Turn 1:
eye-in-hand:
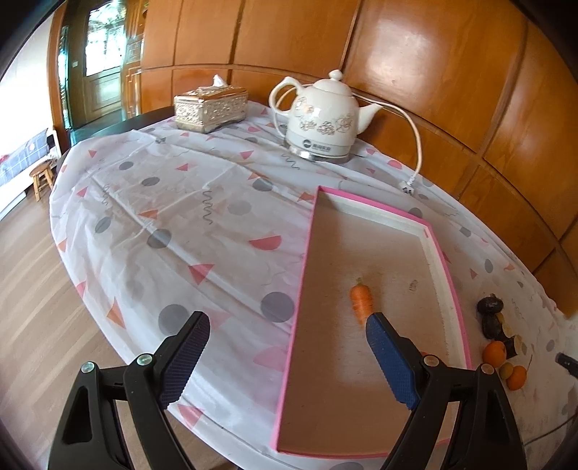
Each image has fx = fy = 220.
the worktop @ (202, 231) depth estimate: 9 in.
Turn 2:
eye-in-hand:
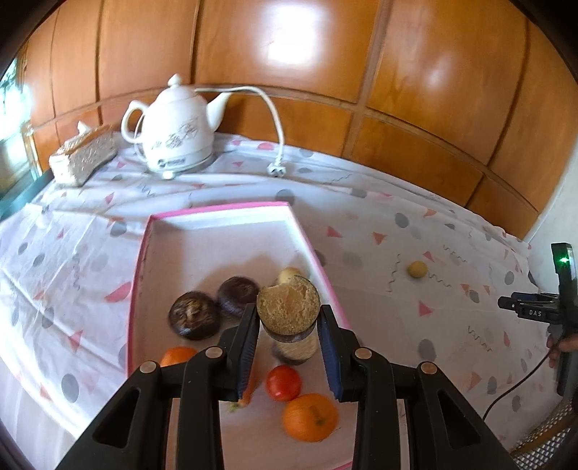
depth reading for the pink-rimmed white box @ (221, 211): 11 in.
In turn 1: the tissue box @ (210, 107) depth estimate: 16 in.
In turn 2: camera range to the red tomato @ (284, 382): 6 in.
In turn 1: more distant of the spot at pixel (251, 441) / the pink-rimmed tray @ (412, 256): The pink-rimmed tray @ (412, 256).
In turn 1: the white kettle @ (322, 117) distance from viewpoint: 14 in.
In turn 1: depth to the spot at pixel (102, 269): 7 in.
